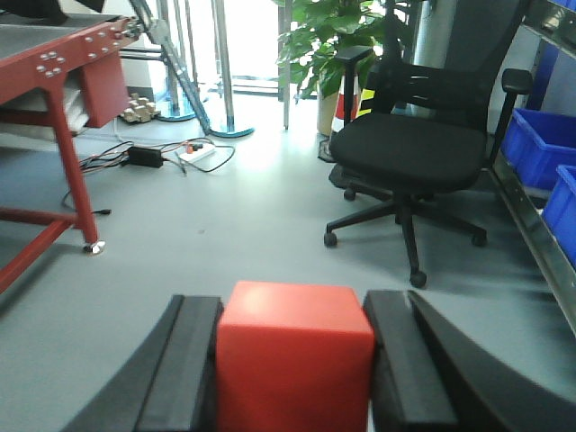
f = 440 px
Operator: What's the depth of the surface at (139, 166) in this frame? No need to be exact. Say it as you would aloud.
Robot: seven feet
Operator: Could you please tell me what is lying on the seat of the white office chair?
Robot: The office chair is black, and its seat is empty.
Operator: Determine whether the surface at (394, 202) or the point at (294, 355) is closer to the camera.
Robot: the point at (294, 355)
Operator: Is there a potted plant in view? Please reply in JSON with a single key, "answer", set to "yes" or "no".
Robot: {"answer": "yes"}
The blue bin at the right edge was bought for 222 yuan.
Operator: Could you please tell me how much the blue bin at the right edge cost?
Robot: The blue bin cost 222 yuan.
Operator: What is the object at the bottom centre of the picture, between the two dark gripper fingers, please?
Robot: A red-orange block
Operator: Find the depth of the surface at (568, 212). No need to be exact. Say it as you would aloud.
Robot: four feet
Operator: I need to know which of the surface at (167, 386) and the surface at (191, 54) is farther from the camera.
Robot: the surface at (191, 54)
